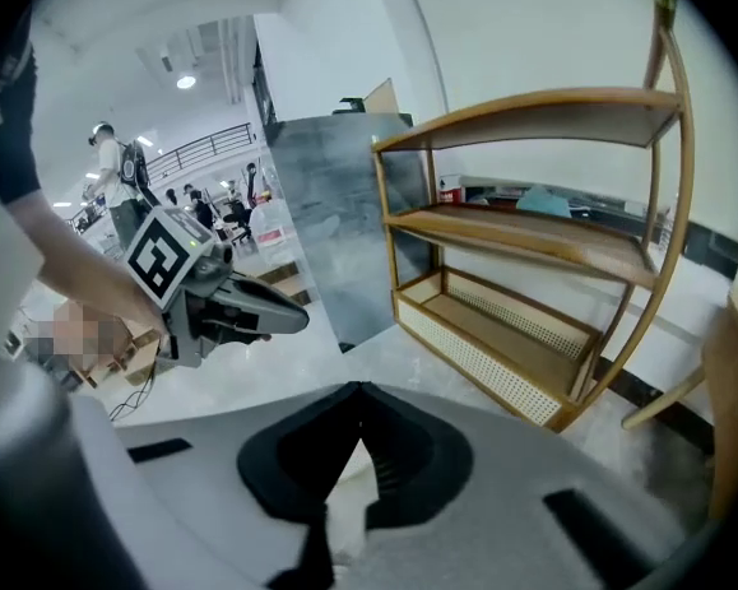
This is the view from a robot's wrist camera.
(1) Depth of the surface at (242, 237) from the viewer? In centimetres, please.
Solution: 270.5 cm
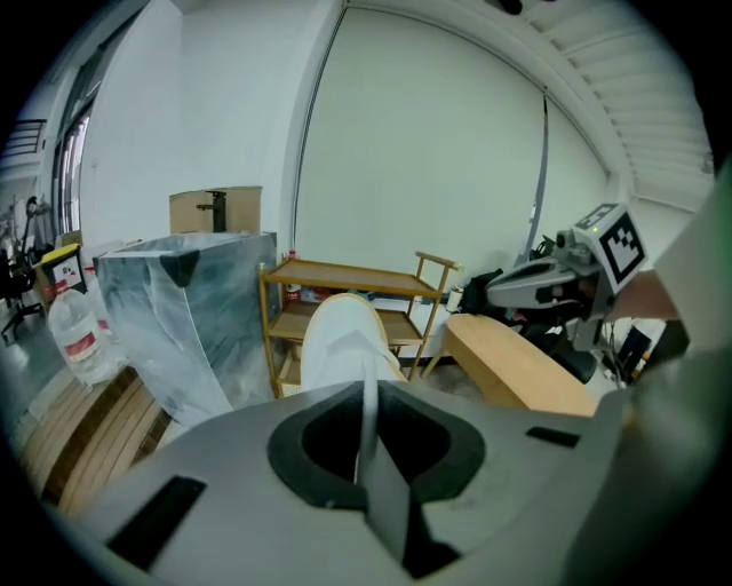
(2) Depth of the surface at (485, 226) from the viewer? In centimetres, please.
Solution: 100.7 cm
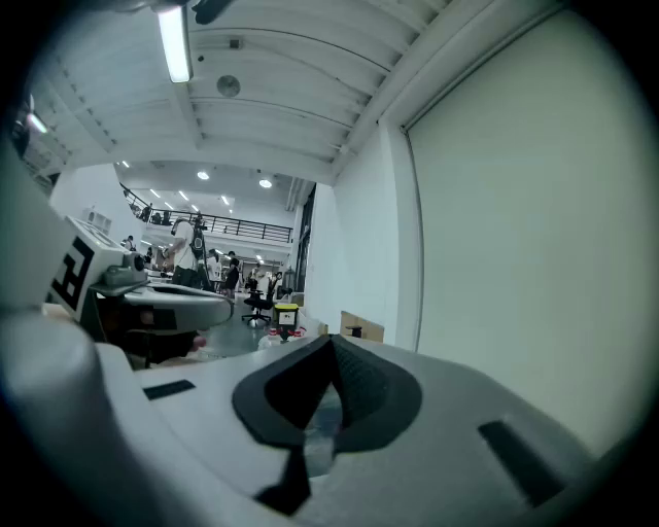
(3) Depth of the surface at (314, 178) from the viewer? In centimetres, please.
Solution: 202.9 cm
